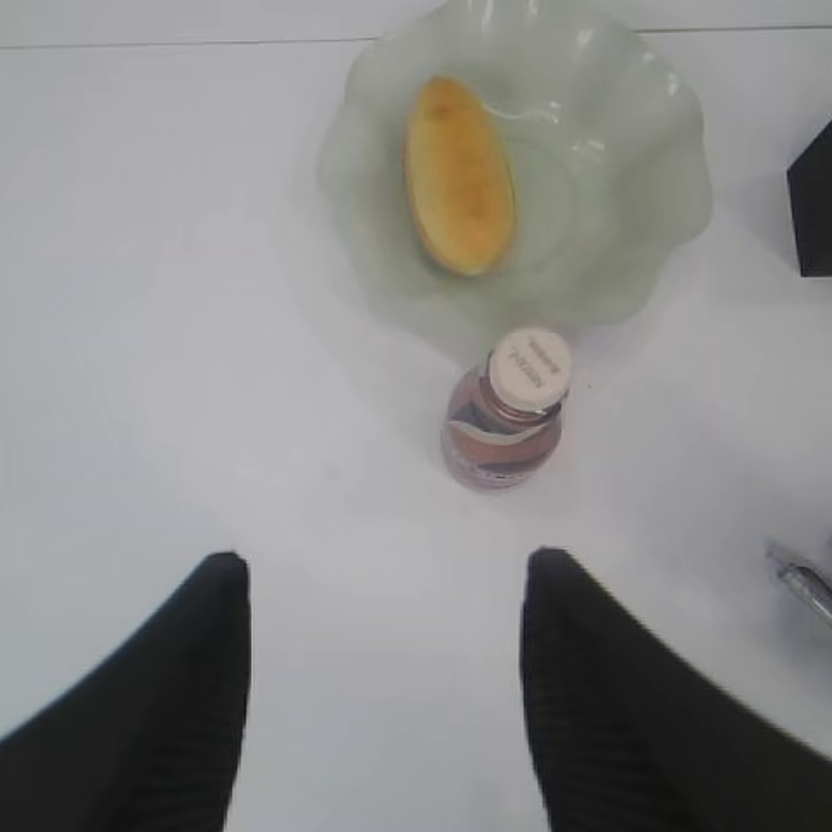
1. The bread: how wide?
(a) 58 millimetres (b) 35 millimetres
a
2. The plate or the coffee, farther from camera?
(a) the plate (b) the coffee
a
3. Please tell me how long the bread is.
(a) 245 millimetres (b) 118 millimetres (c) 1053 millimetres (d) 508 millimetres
b
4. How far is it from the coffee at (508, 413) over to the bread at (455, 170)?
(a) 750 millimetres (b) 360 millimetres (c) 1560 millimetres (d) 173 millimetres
d
